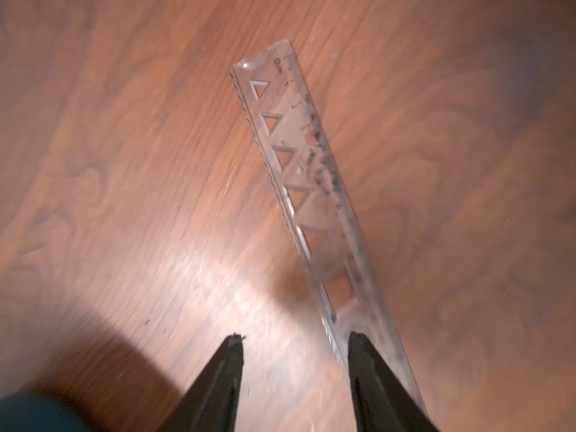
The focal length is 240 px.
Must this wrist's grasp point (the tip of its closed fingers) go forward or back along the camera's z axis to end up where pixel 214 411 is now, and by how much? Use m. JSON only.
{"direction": "back", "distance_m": 0.030}

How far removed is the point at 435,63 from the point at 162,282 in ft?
0.52

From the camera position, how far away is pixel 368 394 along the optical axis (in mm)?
78

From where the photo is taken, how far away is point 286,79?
106mm

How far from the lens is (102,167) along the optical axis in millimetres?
124

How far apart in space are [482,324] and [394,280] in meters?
0.04

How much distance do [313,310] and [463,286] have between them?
6.9 centimetres

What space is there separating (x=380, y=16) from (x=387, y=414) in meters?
0.13

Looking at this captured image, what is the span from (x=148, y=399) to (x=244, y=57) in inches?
6.74

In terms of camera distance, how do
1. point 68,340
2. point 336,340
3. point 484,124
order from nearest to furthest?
point 484,124
point 336,340
point 68,340

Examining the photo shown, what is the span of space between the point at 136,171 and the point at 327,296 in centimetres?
10.8

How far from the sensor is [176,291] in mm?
126

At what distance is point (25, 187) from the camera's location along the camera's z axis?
0.13 m

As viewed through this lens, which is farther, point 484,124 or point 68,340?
point 68,340

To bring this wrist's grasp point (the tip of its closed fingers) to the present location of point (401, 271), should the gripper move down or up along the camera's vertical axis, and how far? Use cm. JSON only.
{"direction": "up", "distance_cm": 2.6}

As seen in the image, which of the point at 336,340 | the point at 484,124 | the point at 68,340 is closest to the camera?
the point at 484,124

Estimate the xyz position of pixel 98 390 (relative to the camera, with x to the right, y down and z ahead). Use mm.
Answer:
(-105, 91, 141)

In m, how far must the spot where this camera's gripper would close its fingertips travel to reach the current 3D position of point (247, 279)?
0.04

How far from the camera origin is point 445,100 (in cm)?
9.8

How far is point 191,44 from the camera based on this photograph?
0.362 ft

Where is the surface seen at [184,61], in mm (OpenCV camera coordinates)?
(-47, -66, 112)

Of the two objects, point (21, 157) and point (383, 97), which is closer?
point (383, 97)

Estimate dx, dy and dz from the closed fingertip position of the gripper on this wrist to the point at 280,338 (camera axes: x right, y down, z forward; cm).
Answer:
(-0.9, 0.7, 2.6)

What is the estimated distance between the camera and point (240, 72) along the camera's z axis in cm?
10.9

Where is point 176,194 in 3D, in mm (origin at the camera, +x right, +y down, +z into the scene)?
(-54, -10, 120)

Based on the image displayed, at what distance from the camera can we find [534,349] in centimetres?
10.4
